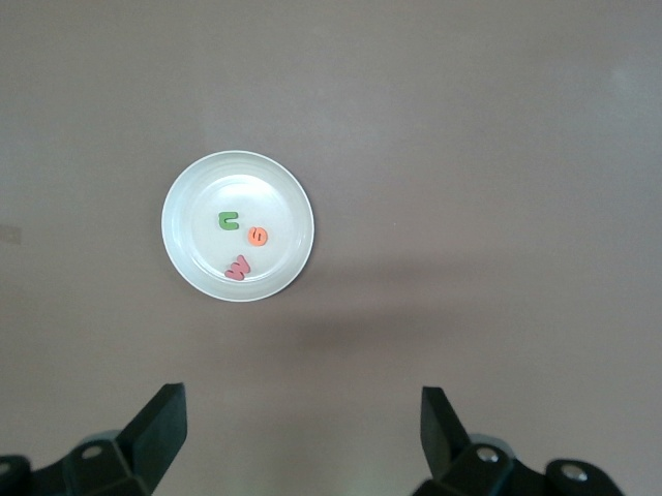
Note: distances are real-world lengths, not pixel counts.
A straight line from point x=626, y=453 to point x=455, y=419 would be six hundred seventy millimetres long.
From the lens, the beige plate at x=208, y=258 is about five hundred forty-four millimetres away.
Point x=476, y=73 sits five hundred eighteen millimetres from the camera.
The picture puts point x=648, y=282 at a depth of five hundred sixty millimetres.
